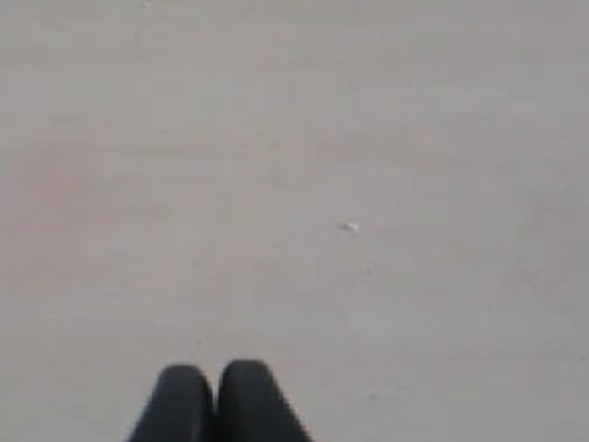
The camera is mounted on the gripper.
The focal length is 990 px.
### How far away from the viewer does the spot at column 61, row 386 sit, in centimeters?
The spot at column 61, row 386 sits about 35.9 centimeters away.

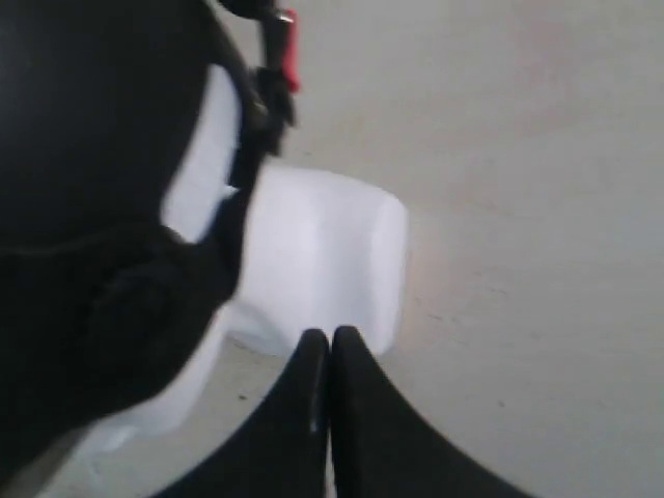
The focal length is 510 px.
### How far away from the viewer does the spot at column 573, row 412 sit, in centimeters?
The spot at column 573, row 412 sits about 32.5 centimeters away.

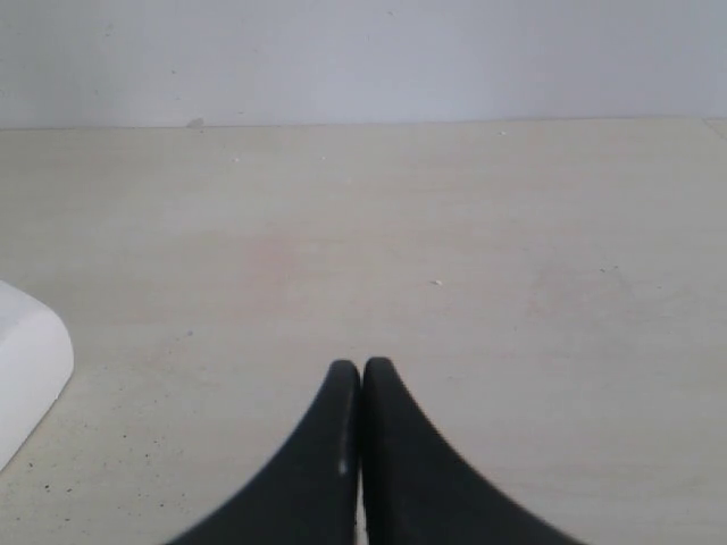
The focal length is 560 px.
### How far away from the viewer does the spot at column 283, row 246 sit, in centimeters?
The spot at column 283, row 246 sits about 47.6 centimeters away.

